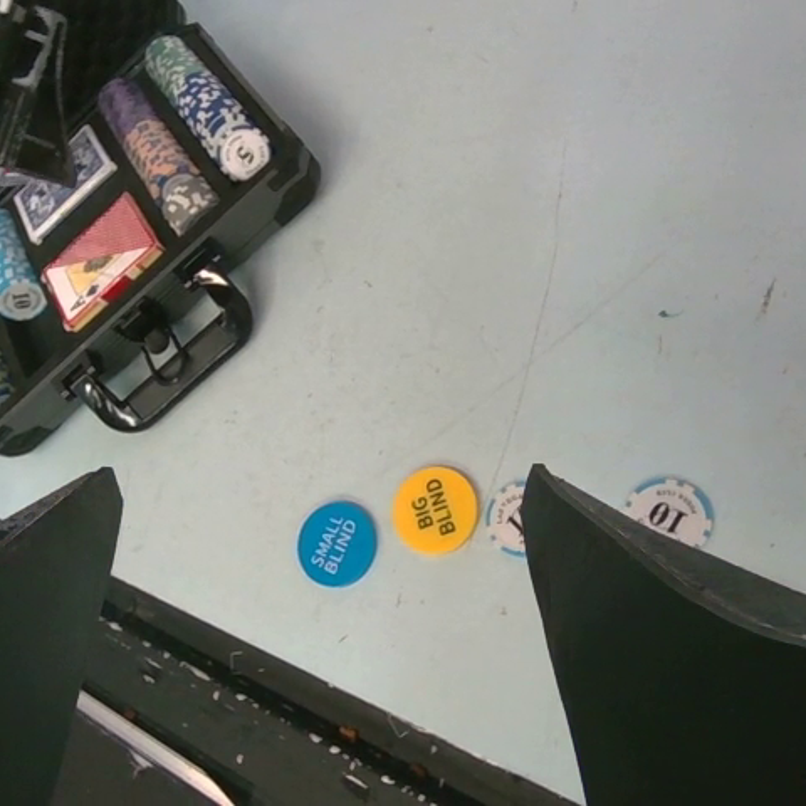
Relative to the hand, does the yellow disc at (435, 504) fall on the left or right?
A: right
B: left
A
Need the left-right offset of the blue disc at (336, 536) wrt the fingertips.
right: 0.009 meters
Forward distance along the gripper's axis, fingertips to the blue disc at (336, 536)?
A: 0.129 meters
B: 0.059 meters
A
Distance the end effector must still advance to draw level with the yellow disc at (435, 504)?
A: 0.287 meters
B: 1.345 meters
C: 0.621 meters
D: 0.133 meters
D
